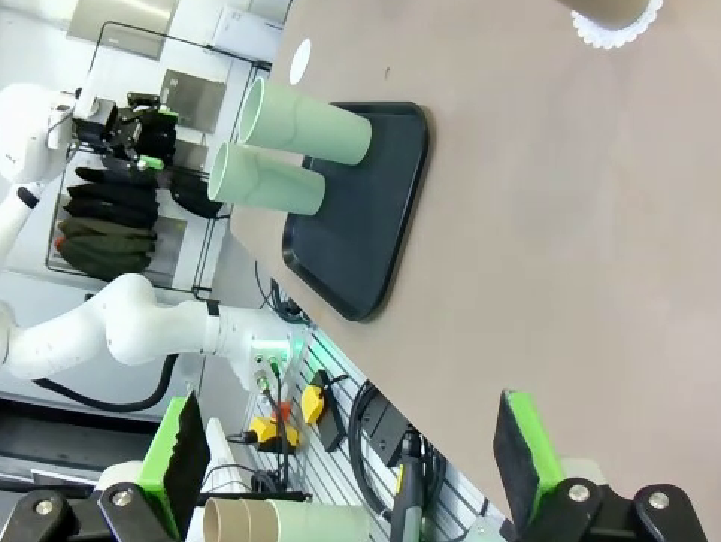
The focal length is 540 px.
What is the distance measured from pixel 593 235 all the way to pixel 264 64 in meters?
4.37

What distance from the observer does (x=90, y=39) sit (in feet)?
11.99

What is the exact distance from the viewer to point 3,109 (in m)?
0.75

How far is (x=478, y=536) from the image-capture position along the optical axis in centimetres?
58.8

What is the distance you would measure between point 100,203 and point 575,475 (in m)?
4.25

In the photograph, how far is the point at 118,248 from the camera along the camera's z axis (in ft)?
13.14

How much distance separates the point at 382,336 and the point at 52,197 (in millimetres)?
4176

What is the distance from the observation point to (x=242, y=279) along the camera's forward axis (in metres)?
4.03

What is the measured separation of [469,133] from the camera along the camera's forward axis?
521mm

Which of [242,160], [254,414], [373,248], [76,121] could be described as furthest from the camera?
[254,414]

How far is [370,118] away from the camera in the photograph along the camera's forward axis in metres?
0.70

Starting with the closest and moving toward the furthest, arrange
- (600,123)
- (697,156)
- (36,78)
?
(697,156) < (600,123) < (36,78)

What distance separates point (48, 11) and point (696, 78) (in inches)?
178.61

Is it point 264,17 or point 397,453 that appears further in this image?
point 264,17

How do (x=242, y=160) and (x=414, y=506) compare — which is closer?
(x=414, y=506)

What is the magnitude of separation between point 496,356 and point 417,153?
245 mm

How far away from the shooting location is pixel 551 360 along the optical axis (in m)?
0.39

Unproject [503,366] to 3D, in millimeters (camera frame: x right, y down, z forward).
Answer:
(118, 79, 432)

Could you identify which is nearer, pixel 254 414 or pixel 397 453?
pixel 397 453

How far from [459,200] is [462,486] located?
1.221 feet

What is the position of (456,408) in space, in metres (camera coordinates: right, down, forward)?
(0.086, 0.123, 0.472)

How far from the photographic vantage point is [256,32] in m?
4.05

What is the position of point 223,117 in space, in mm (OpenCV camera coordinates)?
(-1142, -1284, 4313)
